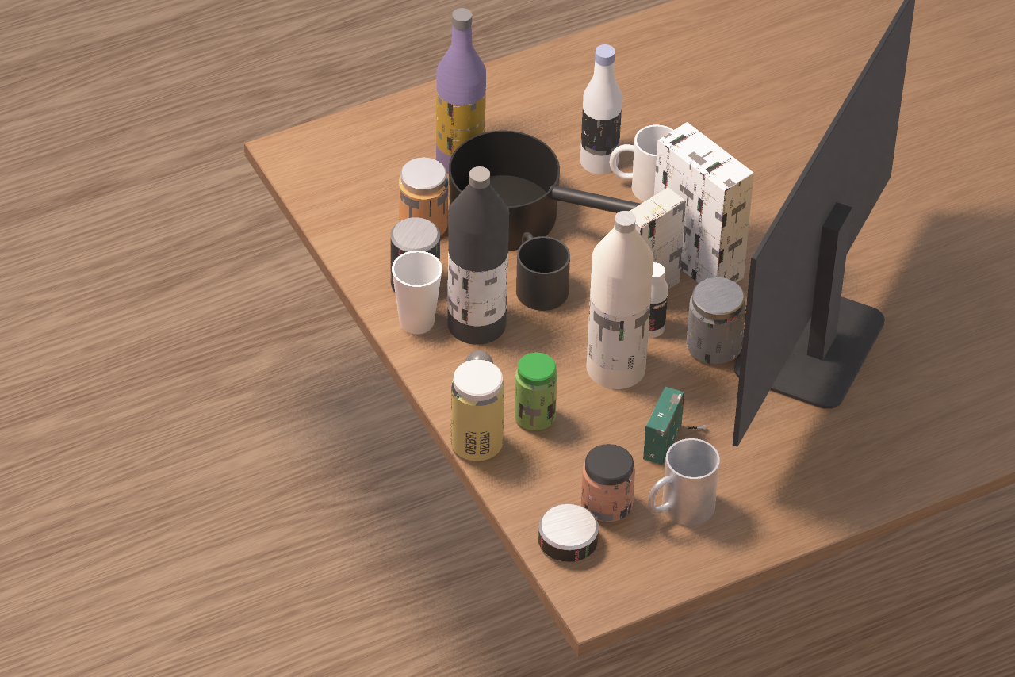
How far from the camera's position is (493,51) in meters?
6.761

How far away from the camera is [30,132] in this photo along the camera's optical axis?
6580mm

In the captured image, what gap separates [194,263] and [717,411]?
1497mm

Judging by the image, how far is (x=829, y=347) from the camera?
17.174ft

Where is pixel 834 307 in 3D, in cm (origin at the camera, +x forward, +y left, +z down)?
(517.4, -48.0, -4.6)

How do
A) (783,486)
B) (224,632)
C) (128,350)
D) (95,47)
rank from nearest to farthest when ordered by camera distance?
(783,486) → (224,632) → (128,350) → (95,47)

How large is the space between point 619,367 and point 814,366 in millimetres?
297

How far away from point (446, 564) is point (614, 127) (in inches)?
34.51

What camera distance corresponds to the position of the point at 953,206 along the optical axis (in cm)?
546.5

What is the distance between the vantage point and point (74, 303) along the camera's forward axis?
6281 millimetres

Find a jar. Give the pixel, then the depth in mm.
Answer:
(424, 192), 5311 mm

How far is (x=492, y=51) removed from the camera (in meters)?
6.761

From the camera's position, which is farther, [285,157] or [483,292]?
[285,157]

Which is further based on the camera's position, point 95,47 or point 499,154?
point 95,47

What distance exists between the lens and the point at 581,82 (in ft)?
18.514

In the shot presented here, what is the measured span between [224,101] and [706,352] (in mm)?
1730

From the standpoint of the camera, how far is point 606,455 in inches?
195.74

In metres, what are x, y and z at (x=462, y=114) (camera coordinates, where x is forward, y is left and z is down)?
(5.394, 0.069, -0.343)
